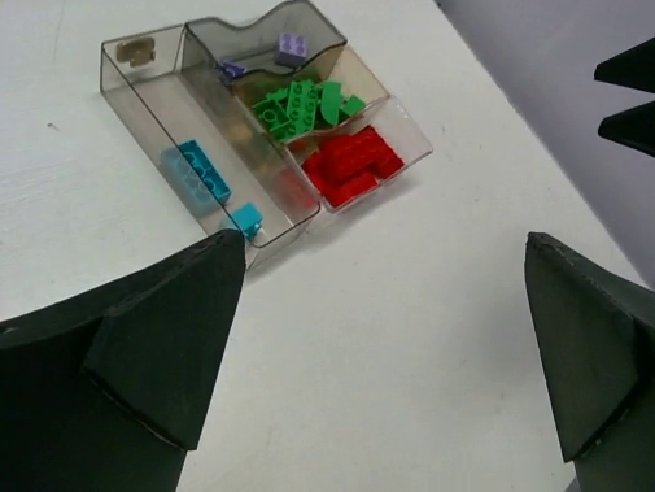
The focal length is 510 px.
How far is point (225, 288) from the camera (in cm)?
13.5
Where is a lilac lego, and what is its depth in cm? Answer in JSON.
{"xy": [289, 53], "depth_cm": 59.2}
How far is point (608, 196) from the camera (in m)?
0.79
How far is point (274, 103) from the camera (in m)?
0.50
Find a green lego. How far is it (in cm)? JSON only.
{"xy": [330, 88], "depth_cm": 54.4}
